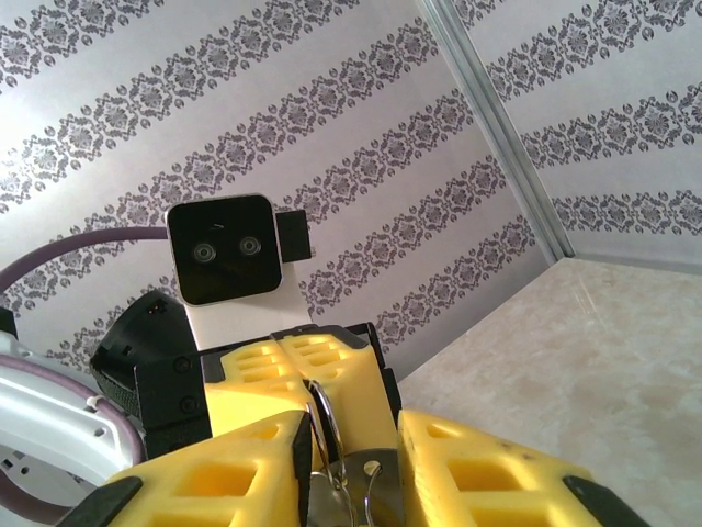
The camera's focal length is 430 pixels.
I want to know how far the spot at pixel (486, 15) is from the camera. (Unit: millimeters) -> 675
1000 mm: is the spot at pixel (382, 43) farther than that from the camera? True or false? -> false
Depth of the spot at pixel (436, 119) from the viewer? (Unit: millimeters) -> 770
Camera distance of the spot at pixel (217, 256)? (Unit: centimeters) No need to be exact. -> 17
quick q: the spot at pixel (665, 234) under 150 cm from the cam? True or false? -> true
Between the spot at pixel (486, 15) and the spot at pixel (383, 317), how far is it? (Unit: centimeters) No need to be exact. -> 53
